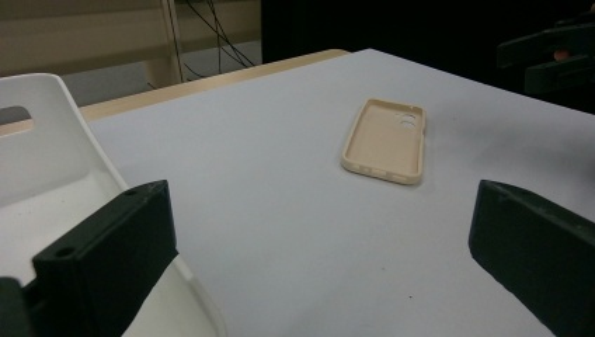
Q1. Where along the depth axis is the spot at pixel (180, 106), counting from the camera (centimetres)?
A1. 41.1 centimetres.

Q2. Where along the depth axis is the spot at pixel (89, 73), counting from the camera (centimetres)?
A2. 202.8 centimetres.

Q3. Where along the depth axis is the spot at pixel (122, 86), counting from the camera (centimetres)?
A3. 194.0 centimetres.

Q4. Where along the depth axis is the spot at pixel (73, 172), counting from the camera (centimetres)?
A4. 27.1 centimetres.

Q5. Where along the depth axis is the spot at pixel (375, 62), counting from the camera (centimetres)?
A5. 60.7 centimetres.

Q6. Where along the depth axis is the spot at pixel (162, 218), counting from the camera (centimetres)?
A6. 8.0 centimetres.

